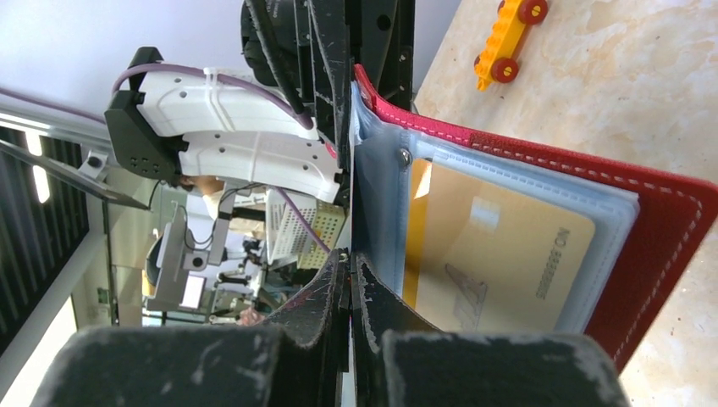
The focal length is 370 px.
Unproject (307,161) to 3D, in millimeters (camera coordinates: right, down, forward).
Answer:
(-64, -56, 459)

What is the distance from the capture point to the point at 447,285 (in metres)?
0.143

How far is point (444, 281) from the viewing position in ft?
0.469

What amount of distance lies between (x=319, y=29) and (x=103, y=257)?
5.102m

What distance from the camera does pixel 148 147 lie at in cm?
39.2

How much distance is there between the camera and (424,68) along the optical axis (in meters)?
0.718

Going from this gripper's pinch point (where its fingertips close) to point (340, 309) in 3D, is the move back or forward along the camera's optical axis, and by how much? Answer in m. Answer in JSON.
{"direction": "back", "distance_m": 0.054}

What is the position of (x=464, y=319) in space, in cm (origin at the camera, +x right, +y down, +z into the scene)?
(4.1, 4.4, 14.3)

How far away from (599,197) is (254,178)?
1.375ft

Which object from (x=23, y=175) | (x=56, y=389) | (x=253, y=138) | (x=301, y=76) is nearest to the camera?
(x=56, y=389)

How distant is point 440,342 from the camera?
33 mm

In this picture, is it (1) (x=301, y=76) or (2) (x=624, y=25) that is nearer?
(1) (x=301, y=76)

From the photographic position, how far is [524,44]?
1.350 feet

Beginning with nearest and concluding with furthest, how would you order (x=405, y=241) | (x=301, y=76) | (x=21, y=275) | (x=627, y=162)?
1. (x=405, y=241)
2. (x=301, y=76)
3. (x=627, y=162)
4. (x=21, y=275)

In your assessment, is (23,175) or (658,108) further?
(23,175)

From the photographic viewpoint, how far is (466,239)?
0.425 feet

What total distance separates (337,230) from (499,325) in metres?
0.854

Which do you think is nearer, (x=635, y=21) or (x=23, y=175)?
(x=635, y=21)

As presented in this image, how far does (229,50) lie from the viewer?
2.200ft

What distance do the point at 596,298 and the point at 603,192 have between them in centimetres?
3.5

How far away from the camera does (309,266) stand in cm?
104.7

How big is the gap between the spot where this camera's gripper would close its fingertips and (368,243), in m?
0.015

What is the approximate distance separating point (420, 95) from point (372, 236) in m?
0.572

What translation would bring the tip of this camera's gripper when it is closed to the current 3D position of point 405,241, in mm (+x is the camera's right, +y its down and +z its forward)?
(23, -6, 0)

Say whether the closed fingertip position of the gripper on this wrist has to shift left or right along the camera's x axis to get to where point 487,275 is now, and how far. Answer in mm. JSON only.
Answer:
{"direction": "right", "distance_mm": 49}

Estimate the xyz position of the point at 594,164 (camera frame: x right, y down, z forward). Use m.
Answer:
(0.063, -0.011, 0.096)

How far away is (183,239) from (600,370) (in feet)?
2.754
